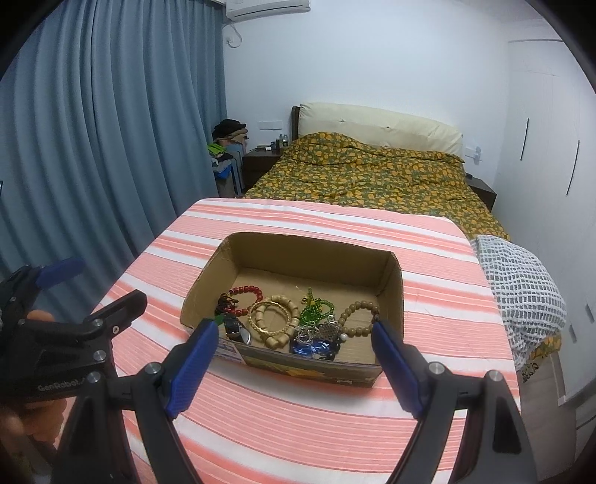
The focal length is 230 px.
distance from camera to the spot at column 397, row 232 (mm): 555
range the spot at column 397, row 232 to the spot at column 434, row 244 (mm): 107
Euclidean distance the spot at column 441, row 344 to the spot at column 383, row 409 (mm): 154
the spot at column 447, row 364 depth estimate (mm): 278
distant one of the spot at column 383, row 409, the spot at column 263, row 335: spot at column 263, row 335
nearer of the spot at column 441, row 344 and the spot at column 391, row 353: spot at column 391, row 353
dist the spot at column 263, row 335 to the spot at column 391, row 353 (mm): 270
